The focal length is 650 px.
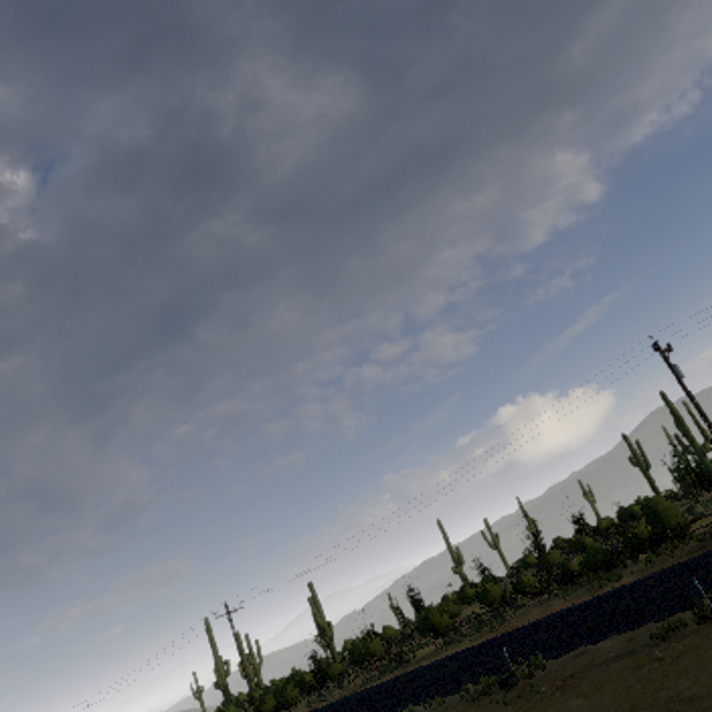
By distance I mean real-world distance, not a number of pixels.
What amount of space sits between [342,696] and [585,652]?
2547cm

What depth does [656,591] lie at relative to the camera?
20999 millimetres

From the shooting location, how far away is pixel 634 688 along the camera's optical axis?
13.0 metres

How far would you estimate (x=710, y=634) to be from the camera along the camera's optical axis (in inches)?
537

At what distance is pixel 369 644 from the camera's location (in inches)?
2057

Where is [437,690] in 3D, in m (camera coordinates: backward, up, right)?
(-23.64, -11.38, 2.93)

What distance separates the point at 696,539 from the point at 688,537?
28.7 inches

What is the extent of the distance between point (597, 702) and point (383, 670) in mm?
27987

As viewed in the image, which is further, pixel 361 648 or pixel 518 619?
pixel 361 648

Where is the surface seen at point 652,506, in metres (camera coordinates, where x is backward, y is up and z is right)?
(-45.04, -10.16, 20.58)

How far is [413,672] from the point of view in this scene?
1300 inches

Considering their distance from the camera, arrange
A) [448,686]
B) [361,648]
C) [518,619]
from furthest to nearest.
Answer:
[361,648] → [518,619] → [448,686]

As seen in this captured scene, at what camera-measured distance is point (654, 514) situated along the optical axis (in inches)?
1799

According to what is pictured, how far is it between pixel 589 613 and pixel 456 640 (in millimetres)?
14373

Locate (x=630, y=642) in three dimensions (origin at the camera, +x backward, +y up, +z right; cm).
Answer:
(-1655, -697, 684)

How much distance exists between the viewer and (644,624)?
56.8 ft

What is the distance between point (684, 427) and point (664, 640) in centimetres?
4200

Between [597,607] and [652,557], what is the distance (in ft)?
18.5

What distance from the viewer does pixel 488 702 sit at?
18.1 m

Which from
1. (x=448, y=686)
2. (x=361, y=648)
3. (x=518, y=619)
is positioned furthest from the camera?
(x=361, y=648)

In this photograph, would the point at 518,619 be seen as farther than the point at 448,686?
Yes

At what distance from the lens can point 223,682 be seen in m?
77.1
